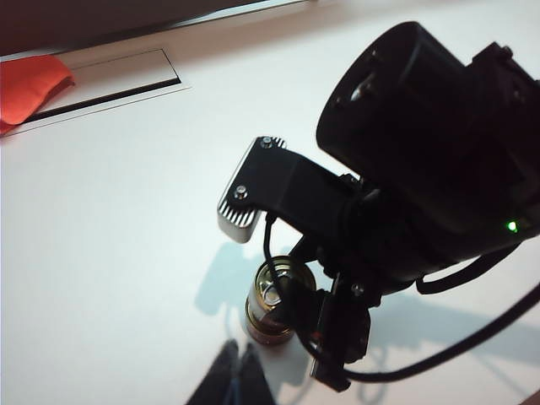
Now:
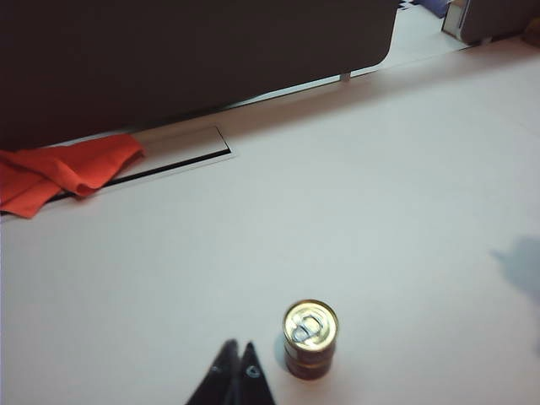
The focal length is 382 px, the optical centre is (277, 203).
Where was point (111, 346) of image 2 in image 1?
[49, 314]
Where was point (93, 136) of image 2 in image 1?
[8, 58]
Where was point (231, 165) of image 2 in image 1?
[184, 98]
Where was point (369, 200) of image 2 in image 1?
hidden
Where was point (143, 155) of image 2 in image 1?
[72, 83]
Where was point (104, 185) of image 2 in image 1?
[25, 120]
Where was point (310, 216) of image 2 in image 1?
hidden
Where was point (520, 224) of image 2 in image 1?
hidden
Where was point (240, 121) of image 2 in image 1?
[190, 44]
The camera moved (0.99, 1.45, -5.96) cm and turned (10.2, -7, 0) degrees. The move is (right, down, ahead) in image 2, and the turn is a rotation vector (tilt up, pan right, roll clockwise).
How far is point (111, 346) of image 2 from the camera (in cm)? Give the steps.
Same point in image 1: (49, 314)
Lens distortion: small
With the camera's turn undone = (49, 314) rotated by (-10.2, 7, 0) degrees = (95, 383)
Disparity in y = 383 - 346 = 37 px
Pixels from centre = 383 - 203 = 180 px
Depth = (focal length · move down - pixels from centre · move ahead) / disparity = (382 · 1.45 - 180 · (-5.96)) / 37 = (553.9 - (-1072.8)) / 37 = 1626.7 / 37 = 44.0 cm
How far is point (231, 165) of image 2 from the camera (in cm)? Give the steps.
Same point in image 1: (184, 98)
Lens distortion: small
With the camera's turn undone = (184, 98) rotated by (-10.2, 7, 0) degrees = (234, 170)
Disparity in y = 170 - 165 = 5 px, too small to triangulate
Estimated depth ≈ 65.8 cm
